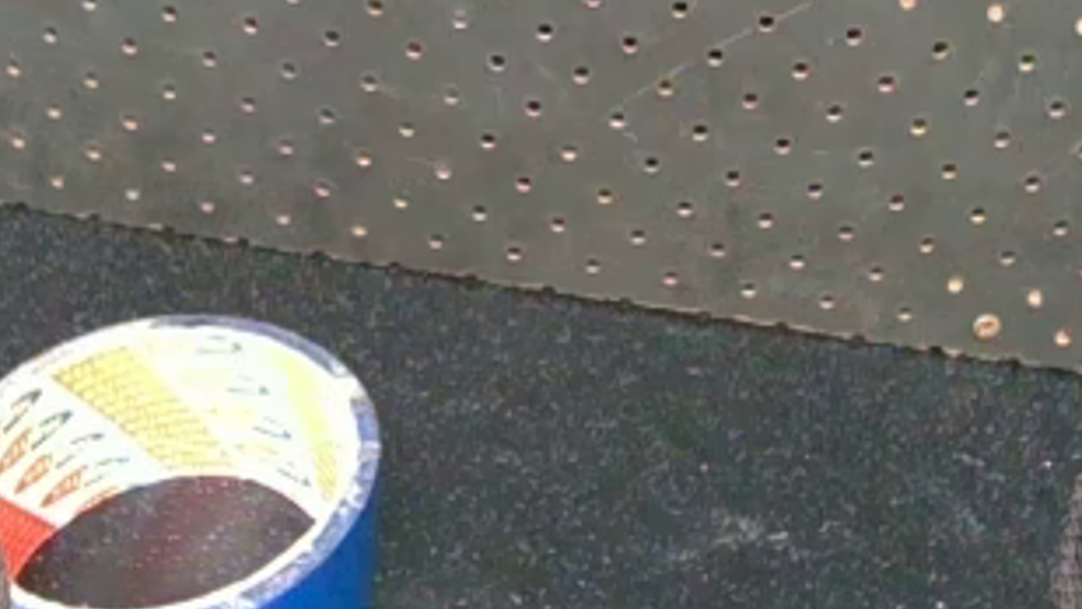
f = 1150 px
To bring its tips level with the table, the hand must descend 158 mm.
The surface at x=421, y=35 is 82 mm above the table.
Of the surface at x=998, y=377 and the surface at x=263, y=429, the surface at x=998, y=377 is lower.
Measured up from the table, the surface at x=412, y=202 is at 25 mm.
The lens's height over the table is 235 mm.
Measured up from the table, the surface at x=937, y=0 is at 117 mm.
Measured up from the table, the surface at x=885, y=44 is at 102 mm.
